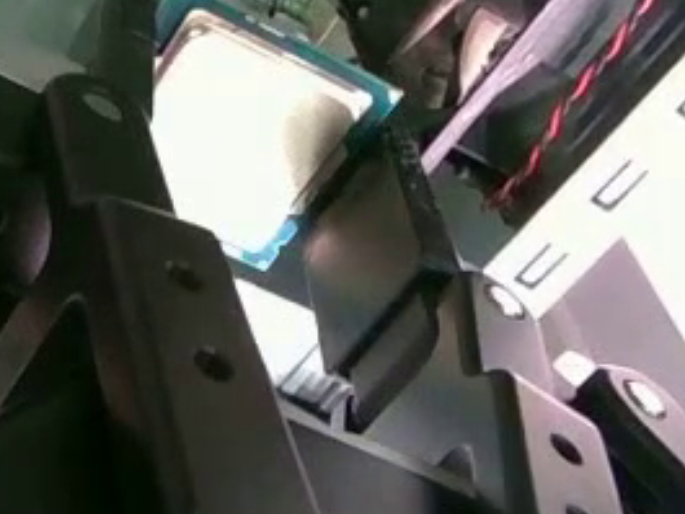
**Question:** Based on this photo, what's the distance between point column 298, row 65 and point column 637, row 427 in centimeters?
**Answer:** 6.9cm

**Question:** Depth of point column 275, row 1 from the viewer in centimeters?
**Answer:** 33.2cm

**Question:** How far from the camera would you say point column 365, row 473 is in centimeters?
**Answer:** 9.2cm

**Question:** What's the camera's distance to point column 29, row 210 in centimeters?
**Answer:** 11.0cm

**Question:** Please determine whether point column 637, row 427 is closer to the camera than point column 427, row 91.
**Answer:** yes

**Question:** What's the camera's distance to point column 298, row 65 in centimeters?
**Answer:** 15.3cm

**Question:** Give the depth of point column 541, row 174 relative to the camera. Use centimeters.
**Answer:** 20.3cm

